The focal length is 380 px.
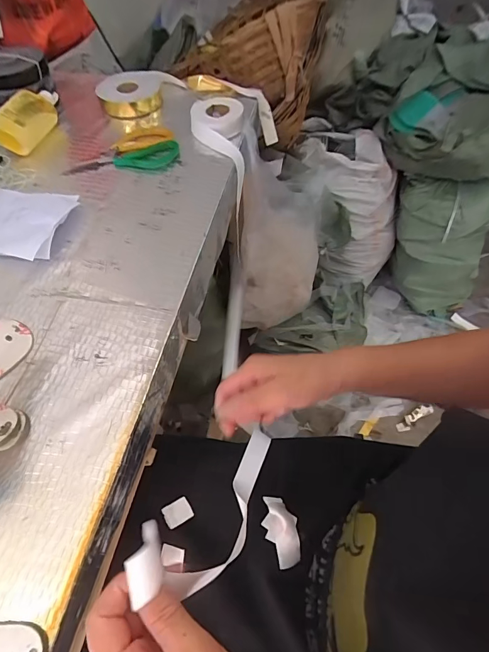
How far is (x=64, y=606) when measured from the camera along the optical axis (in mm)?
279

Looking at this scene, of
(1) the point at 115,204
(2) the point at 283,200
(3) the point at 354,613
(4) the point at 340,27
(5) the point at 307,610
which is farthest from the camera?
(4) the point at 340,27

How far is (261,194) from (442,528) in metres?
0.670

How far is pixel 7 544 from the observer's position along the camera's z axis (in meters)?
0.303

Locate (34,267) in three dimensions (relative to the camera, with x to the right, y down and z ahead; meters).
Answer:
(-0.277, -0.076, 0.487)

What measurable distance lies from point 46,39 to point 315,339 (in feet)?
2.881

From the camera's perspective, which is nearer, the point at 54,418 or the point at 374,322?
the point at 54,418

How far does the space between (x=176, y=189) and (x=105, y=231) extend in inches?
5.10

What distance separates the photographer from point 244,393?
0.351 meters

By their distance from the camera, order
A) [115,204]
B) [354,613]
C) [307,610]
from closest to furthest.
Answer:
[354,613] < [307,610] < [115,204]

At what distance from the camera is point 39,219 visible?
52.6 centimetres

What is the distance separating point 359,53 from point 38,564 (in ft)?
4.792

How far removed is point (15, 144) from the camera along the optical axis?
2.030 ft

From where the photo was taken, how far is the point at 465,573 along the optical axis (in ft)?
0.752

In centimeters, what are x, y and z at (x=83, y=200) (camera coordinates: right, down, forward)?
(-24.1, -18.4, 56.3)

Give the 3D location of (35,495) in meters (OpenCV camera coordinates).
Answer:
(-0.194, 0.158, 0.327)

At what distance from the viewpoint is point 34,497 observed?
0.326 meters

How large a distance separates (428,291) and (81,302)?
3.906 feet

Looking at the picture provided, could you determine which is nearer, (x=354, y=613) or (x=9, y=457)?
(x=354, y=613)

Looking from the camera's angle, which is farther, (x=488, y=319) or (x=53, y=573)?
(x=488, y=319)

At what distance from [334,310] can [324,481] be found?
0.639 m

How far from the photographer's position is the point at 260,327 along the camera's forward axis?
99.5 centimetres

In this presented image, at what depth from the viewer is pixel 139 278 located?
0.483 metres
